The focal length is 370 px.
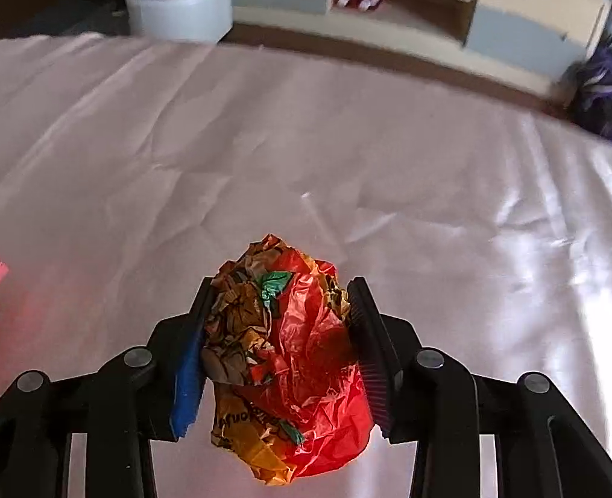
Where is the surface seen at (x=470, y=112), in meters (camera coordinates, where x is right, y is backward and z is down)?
(0.135, -0.264, -0.105)

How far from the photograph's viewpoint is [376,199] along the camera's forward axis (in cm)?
20.2

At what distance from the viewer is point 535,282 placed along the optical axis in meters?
0.177

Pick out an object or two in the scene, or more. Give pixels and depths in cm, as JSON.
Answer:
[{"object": "crumpled red-orange wrapper ball", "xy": [287, 363], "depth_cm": 9.1}]

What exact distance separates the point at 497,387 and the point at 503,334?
100 millimetres

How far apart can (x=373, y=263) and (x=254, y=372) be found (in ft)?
0.340

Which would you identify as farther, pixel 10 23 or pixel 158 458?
pixel 10 23

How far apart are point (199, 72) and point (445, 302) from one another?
248 mm

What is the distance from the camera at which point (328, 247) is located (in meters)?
0.182

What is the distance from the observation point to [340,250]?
0.594 ft

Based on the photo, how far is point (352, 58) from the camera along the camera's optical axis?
110.3 cm

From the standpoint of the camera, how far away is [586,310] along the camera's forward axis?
0.546ft

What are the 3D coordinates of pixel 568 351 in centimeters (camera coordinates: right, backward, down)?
(13.6, -15.3, 5.8)

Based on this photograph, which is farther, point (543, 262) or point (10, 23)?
point (10, 23)

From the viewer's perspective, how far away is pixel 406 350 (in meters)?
0.084

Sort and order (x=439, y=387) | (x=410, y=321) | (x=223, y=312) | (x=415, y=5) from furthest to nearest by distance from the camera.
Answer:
(x=415, y=5), (x=410, y=321), (x=223, y=312), (x=439, y=387)

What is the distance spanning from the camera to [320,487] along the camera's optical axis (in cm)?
11.9

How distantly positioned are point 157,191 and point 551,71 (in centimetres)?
138.3
